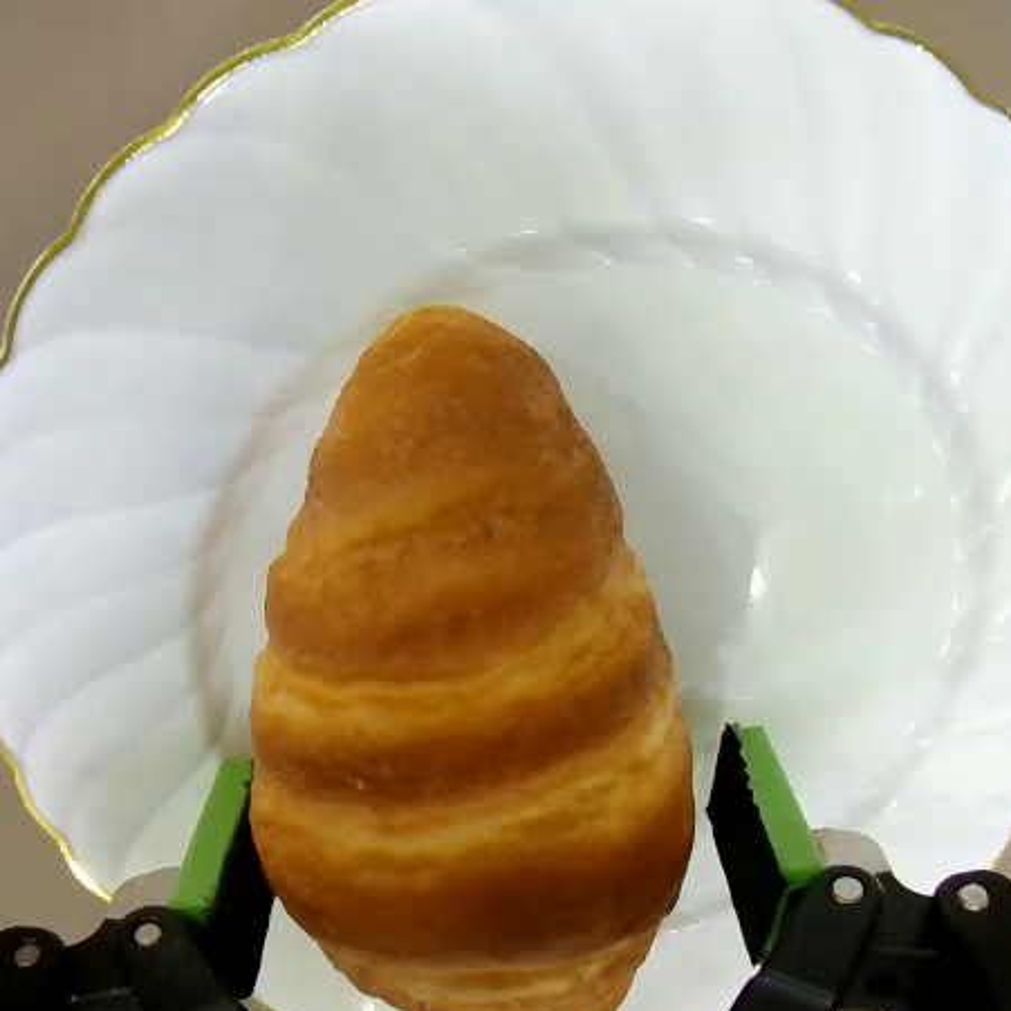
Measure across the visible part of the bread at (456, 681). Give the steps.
Physical span ≈ 6.1 cm
Edges: (257, 677), (678, 686)
Span in pixels = √((678 - 257)² + (686 - 677)²) = 421 px
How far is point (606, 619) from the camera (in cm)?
10.4
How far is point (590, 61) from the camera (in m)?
0.091
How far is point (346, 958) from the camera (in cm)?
11.2
